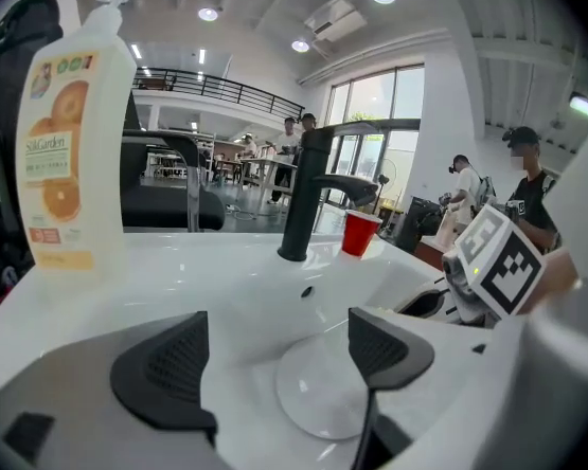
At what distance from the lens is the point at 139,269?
0.384 feet

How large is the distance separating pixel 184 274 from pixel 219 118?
6072mm

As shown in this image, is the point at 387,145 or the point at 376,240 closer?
the point at 376,240

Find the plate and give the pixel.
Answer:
(330, 391)

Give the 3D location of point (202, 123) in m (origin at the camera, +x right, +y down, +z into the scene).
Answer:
(-3.080, -3.919, 4.351)

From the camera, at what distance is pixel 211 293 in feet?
0.451

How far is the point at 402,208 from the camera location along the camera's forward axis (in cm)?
314.2

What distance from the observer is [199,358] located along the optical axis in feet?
0.200

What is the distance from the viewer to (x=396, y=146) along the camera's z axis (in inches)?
130.67

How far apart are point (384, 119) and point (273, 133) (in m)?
3.925

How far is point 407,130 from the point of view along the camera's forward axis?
301.5 centimetres

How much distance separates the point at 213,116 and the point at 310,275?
609.6 centimetres

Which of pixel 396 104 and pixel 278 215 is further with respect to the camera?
pixel 396 104

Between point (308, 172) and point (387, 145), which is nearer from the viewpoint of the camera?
point (308, 172)

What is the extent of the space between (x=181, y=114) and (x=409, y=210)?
6.542 meters

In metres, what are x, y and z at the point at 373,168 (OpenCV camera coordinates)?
(2.136, -1.751, 3.908)

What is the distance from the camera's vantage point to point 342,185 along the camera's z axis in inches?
6.29

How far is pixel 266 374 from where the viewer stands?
0.542 ft
